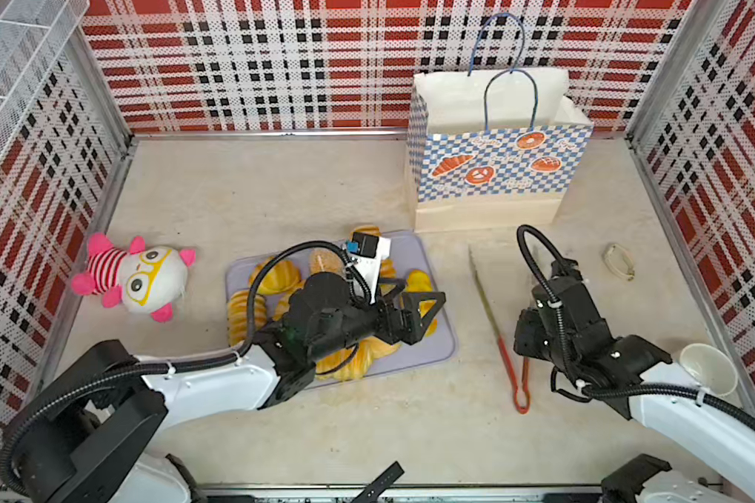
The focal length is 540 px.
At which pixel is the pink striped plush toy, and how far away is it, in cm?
(140, 277), 91.7 cm
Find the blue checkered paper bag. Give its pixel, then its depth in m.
(494, 141), 0.888 m
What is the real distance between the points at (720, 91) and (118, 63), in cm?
117.2
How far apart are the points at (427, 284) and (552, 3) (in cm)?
58.0
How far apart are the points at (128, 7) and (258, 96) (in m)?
0.316
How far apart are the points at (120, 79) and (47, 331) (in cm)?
52.3
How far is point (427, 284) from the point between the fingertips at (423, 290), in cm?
17.6
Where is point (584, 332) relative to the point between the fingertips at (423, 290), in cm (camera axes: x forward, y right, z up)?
-15.3, 17.3, -2.1
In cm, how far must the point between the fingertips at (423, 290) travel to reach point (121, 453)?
46.7
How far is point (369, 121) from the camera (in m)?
1.283
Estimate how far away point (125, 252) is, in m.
0.964
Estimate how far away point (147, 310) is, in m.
0.919
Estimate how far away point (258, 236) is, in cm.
106.8
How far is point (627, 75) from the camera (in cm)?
115.6
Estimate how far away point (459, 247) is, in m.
1.020
